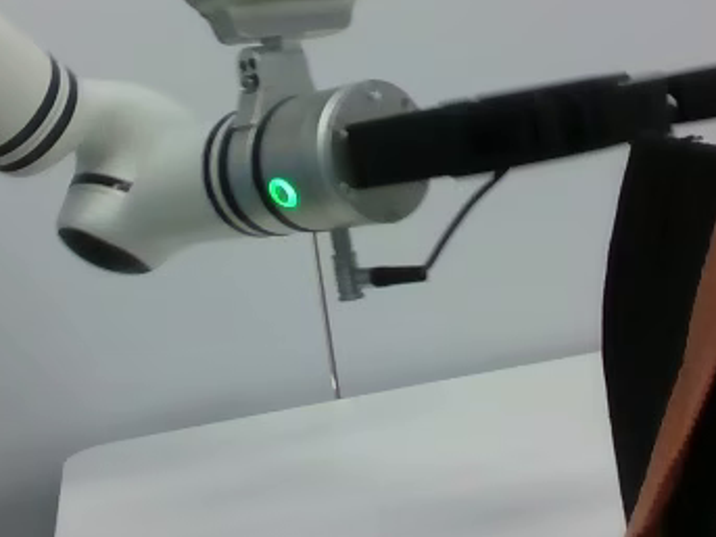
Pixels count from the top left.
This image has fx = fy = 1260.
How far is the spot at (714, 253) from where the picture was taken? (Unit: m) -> 0.333 metres
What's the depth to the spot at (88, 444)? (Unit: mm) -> 860 millimetres
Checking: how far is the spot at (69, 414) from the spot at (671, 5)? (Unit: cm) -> 50.3 centimetres
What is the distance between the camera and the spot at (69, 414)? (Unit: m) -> 0.856 metres
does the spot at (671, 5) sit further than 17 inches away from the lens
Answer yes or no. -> yes
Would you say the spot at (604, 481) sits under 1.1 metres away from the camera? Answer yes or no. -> yes
